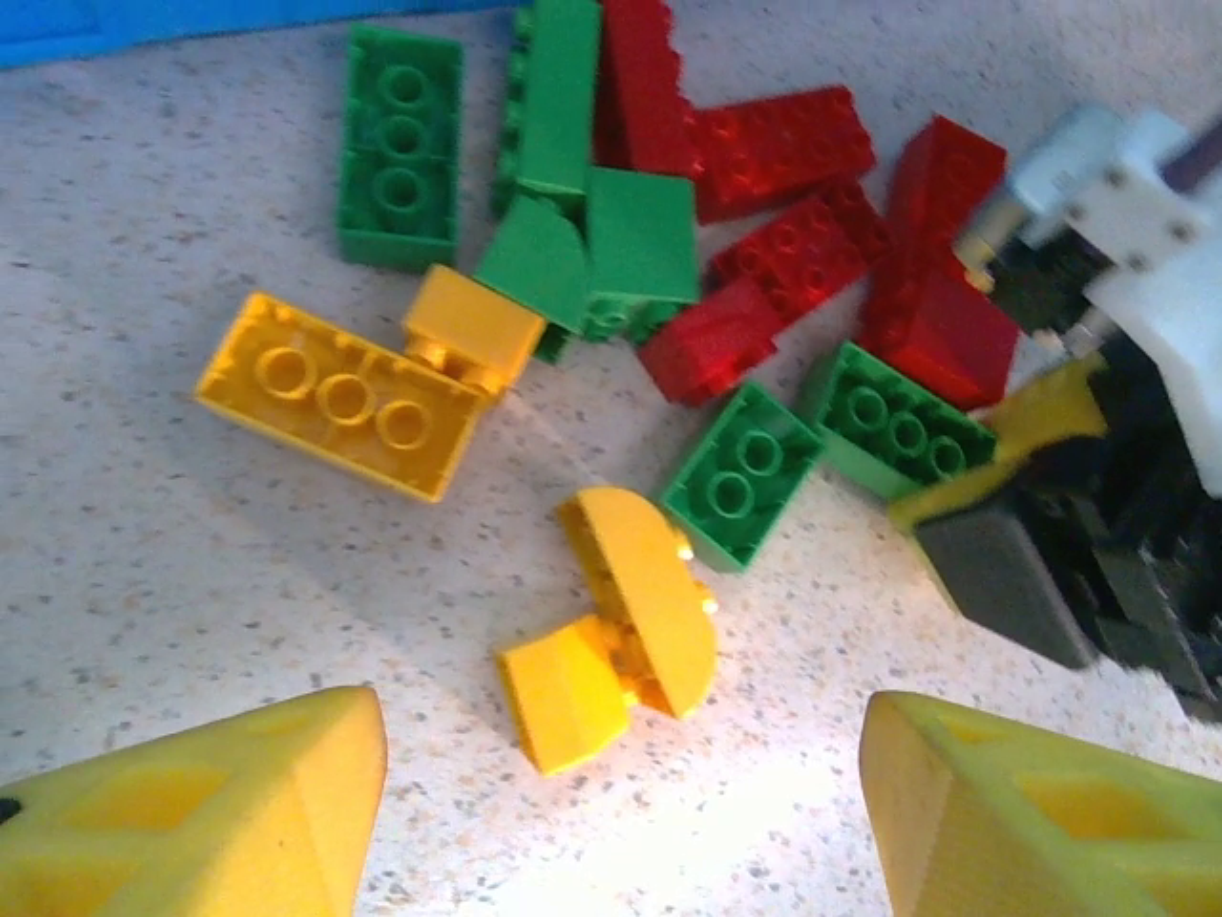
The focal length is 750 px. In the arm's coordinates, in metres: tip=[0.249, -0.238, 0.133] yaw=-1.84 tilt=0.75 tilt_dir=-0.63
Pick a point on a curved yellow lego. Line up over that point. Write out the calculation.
Curved yellow lego: at (615, 631)
Going straight down, the gripper lands at: (503, 676)
Offset right in the picture ≈ 0.032 m
Offset up in the picture ≈ 0.011 m
Picture right, in the arm's axes = (cos(yaw), sin(yaw)) = (cos(-1.84), sin(-1.84)) = (-0.266, -0.964)
Picture up, in the arm's axes = (-sin(yaw), cos(yaw)) = (0.964, -0.266)
Move = offset right * picture right + offset up * picture up = 0.032 * (-0.266, -0.964) + 0.011 * (0.964, -0.266) = (0.002, -0.034) m
Target = tip + move = (0.249, -0.238) + (0.002, -0.034) = (0.251, -0.272) m
Distance to move = sqrt(0.002^2 + (-0.034)^2) = 0.034 m
Lined up already (within 0.02 m)? 0.034 >= 0.02, so no
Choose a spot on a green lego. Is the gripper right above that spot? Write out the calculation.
Green lego: at (894, 425)
Going straight down, the gripper lands at: (503, 676)
Offset right in the picture ≈ 0.120 m
Offset up in the picture ≈ 0.074 m
Picture right, in the arm's axes = (cos(yaw), sin(yaw)) = (cos(-1.84), sin(-1.84)) = (-0.266, -0.964)
Picture up, in the arm's axes = (-sin(yaw), cos(yaw)) = (0.964, -0.266)
Move = offset right * picture right + offset up * picture up = 0.120 * (-0.266, -0.964) + 0.074 * (0.964, -0.266) = (0.039, -0.135) m
Target = tip + move = (0.249, -0.238) + (0.039, -0.135) = (0.288, -0.373) m
Distance to move = sqrt(0.039^2 + (-0.135)^2) = 0.141 m
Lined up (within 0.02 m)? 0.141 >= 0.02, so no
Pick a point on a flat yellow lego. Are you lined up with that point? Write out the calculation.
Flat yellow lego: at (344, 392)
Going straight down, the gripper lands at: (503, 676)
Offset right in the picture ≈ -0.043 m
Offset up in the picture ≈ 0.070 m
Picture right, in the arm's axes = (cos(yaw), sin(yaw)) = (cos(-1.84), sin(-1.84)) = (-0.266, -0.964)
Picture up, in the arm's axes = (-sin(yaw), cos(yaw)) = (0.964, -0.266)
Move = offset right * picture right + offset up * picture up = -0.043 * (-0.266, -0.964) + 0.070 * (0.964, -0.266) = (0.079, 0.023) m
Target = tip + move = (0.249, -0.238) + (0.079, 0.023) = (0.328, -0.215) m
Distance to move = sqrt(0.079^2 + 0.023^2) = 0.082 m
Lined up (within 0.02 m)? 0.082 >= 0.02, so no
